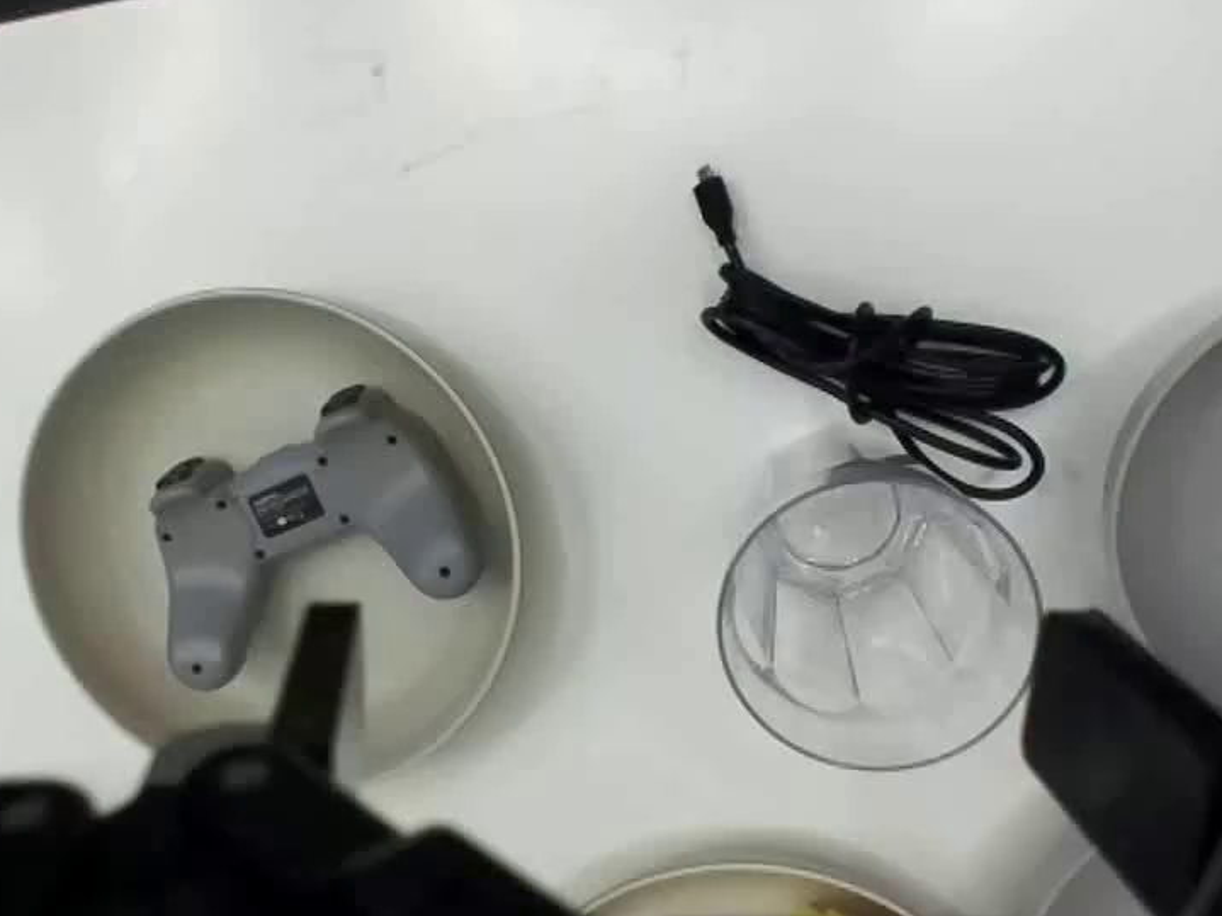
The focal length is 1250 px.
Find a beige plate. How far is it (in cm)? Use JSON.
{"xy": [211, 378], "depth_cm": 54.8}
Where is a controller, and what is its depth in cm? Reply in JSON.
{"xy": [362, 480], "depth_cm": 50.5}
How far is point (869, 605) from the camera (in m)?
0.528
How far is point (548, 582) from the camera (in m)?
0.554
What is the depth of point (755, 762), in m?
0.557
